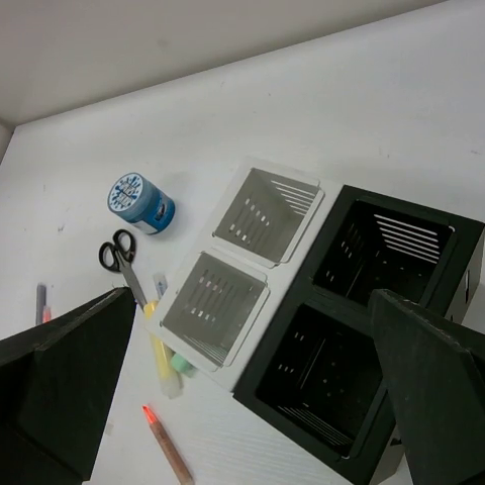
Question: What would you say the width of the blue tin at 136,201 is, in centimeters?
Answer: 6.0 cm

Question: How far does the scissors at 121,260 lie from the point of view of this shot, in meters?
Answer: 0.583 m

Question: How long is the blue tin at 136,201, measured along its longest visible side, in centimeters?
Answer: 9.2 cm

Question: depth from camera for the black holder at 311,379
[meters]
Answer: 0.375 m

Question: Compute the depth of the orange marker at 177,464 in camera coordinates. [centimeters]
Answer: 42.1 cm

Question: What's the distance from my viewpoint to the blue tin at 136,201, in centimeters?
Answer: 52.2 cm

